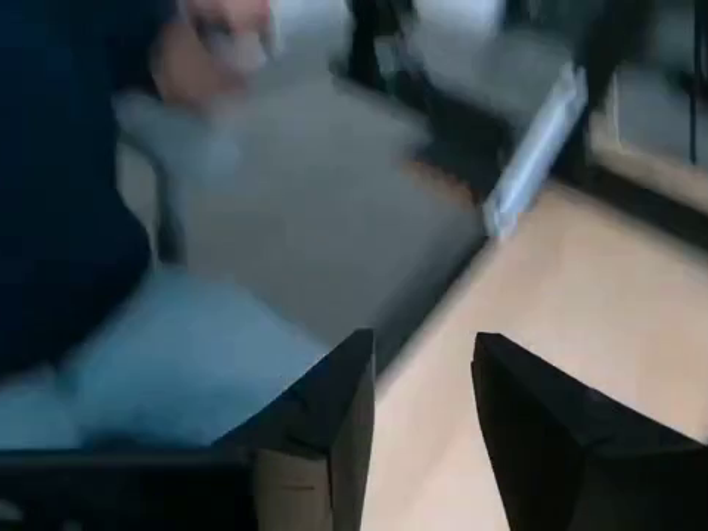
the surface at 550,61/the surface at 499,102 closer to camera ... surface at 550,61
depth at the surface at 682,418 (metres) ... 0.31
Distance (the surface at 550,61, the surface at 518,307) (metres) ... 0.25
